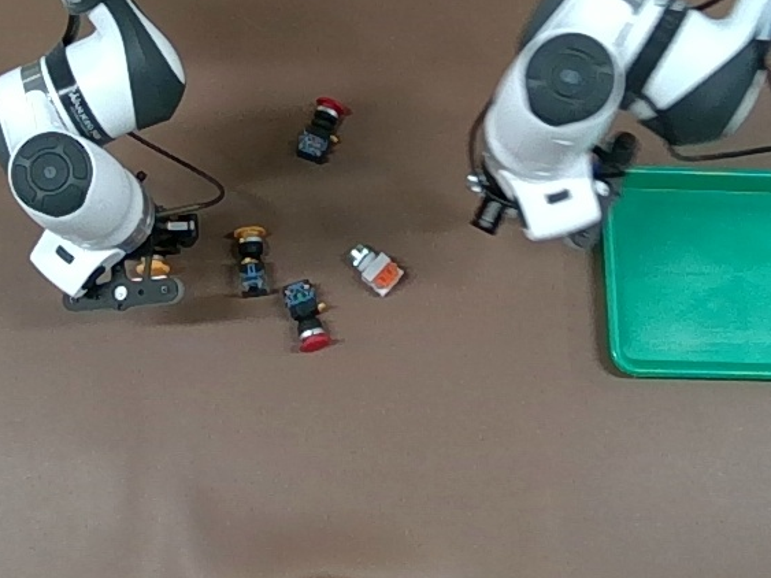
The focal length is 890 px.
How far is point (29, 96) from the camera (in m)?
0.784
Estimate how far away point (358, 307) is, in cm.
106.7
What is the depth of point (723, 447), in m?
1.006
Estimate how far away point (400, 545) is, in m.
0.975
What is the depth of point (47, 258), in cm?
87.7
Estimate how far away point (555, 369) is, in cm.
104.0
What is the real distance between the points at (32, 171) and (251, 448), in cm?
45.0
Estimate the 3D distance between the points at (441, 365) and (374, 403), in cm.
9.0
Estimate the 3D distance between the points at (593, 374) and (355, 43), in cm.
51.3
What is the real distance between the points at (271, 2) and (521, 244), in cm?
46.4
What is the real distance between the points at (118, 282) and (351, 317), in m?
0.295
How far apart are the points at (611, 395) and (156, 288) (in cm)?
53.4
